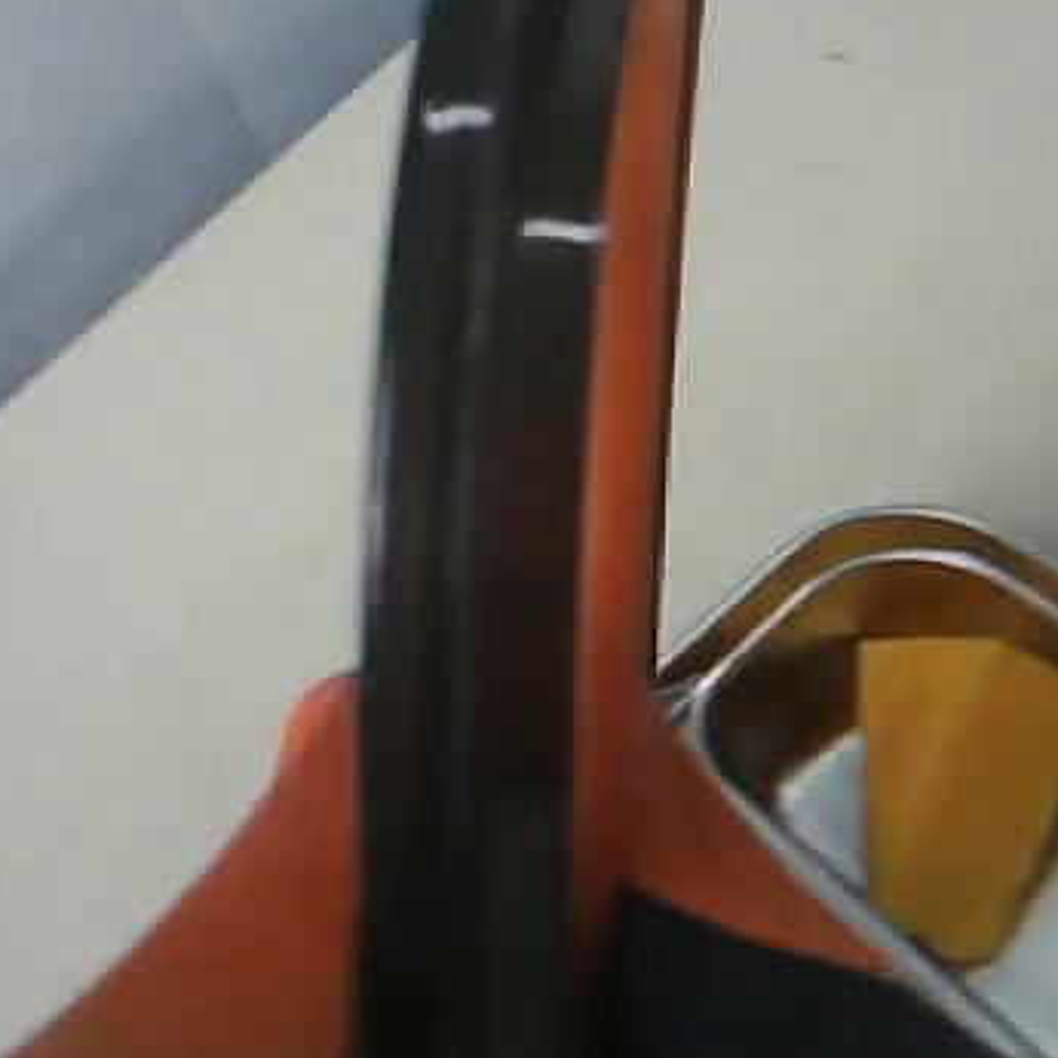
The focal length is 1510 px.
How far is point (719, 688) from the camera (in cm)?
35.7
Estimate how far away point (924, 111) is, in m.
0.551
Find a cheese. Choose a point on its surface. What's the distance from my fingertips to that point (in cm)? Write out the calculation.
Where the fingertips would meet: at (491, 792), depth ≈ 12.0 cm
Cheese: at (976, 731), depth ≈ 34.8 cm
Forward = object depth - fingertip depth = 34.8 - 12.0 = 22.8 cm
Right of the fingertips ≈ 11.4 cm
Down from the fingertips ≈ 4.7 cm
Straight-line distance = sqrt(forward^2 + right^2 + down^2) = sqrt(22.8^2 + 11.4^2 + 4.7^2) = 25.9 cm
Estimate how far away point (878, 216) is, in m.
0.523
